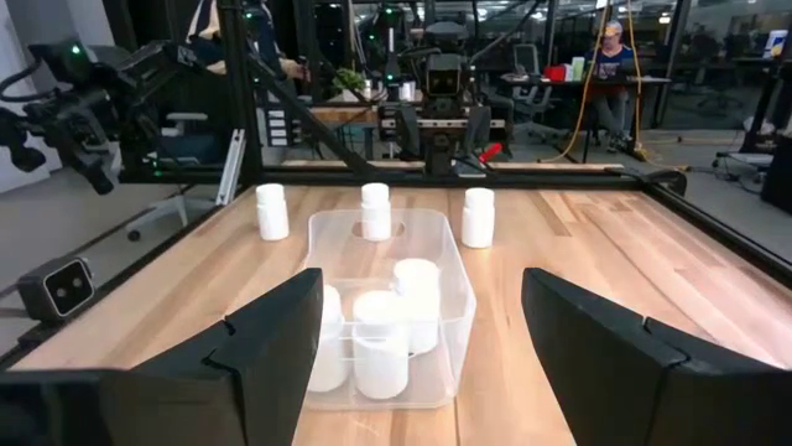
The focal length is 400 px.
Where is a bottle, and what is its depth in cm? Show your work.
Pixel: (479, 197)
Edges: (477, 248), (480, 189)
Size in pixels = √((480 - 477)² + (248 - 189)²) = 59 px
True size ≈ 7.5 cm
Depth = focal length × true size / size in pixels = 400 × 7.5 / 59 = 50.8 cm
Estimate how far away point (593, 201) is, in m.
0.661
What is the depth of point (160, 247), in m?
0.525
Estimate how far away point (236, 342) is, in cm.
6.5
